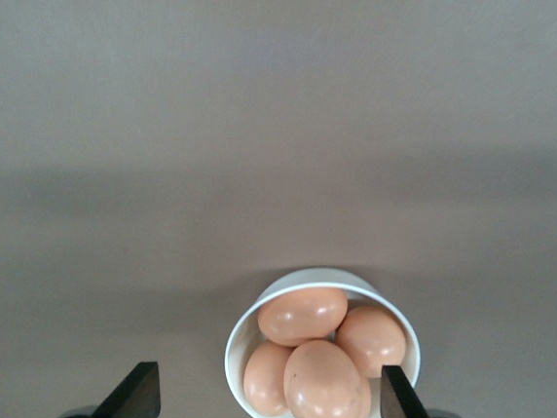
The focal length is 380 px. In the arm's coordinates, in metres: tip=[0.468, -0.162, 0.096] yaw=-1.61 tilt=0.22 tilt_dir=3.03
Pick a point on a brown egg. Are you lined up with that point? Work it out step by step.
Brown egg: pixel (301, 316)
Spot straight below the gripper: (280, 300)
Gap right in the image ≈ 0.012 m
Gap up in the image ≈ -0.008 m
Image right, in the arm's axes = (cos(yaw), sin(yaw)) = (cos(-1.61), sin(-1.61)) = (-0.039, -0.999)
Image up, in the arm's axes = (-sin(yaw), cos(yaw)) = (0.999, -0.039)
Move = gap right × image right + gap up × image up = 0.012 × (-0.039, -0.999) + (-0.008) × (0.999, -0.039) = (-0.008, -0.012) m
Goal = tip + move = (0.468, -0.162) + (-0.008, -0.012) = (0.460, -0.174) m
Distance to move = √((-0.008)² + (-0.012)²) = 0.014 m
Lined up (within 0.02 m)? 0.014 < 0.02, so yes
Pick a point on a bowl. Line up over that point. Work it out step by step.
Bowl: pixel (244, 338)
Spot straight below the gripper: (280, 300)
Gap right in the image ≈ -0.025 m
Gap up in the image ≈ -0.033 m
Image right, in the arm's axes = (cos(yaw), sin(yaw)) = (cos(-1.61), sin(-1.61)) = (-0.039, -0.999)
Image up, in the arm's axes = (-sin(yaw), cos(yaw)) = (0.999, -0.039)
Move = gap right × image right + gap up × image up = -0.025 × (-0.039, -0.999) + (-0.033) × (0.999, -0.039) = (-0.032, 0.026) m
Goal = tip + move = (0.468, -0.162) + (-0.032, 0.026) = (0.436, -0.136) m
Distance to move = √((-0.032)² + 0.026²) = 0.041 m
Lined up already (within 0.02 m)? 0.041 ≥ 0.02, so no
